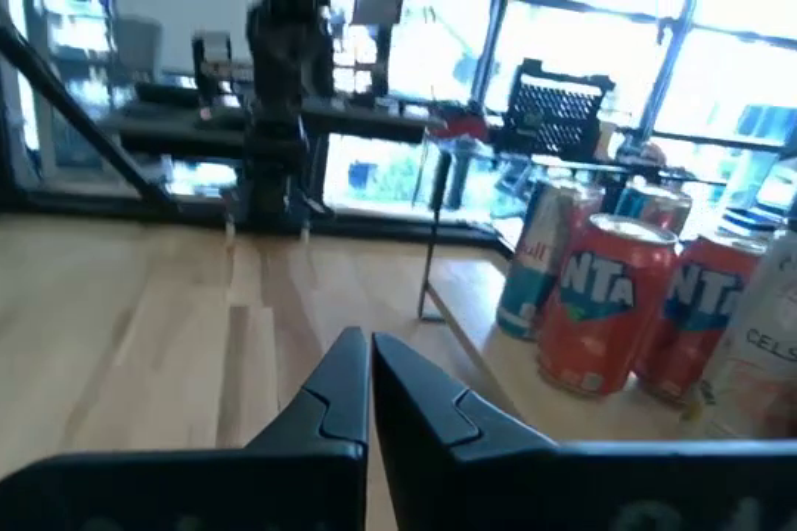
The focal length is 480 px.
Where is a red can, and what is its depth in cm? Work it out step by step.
Pixel: (605, 301)
Edge pixels: (571, 389), (636, 220)
Span in the image = √((636 − 571)² + (389 − 220)²) = 181 px
Real span ≈ 12.8 cm
Depth = focal length × real span ÷ span in the image = 480 × 12.8 ÷ 181 = 33.9 cm
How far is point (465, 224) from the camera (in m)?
0.805
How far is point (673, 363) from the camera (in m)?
0.341
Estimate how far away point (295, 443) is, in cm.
5.8
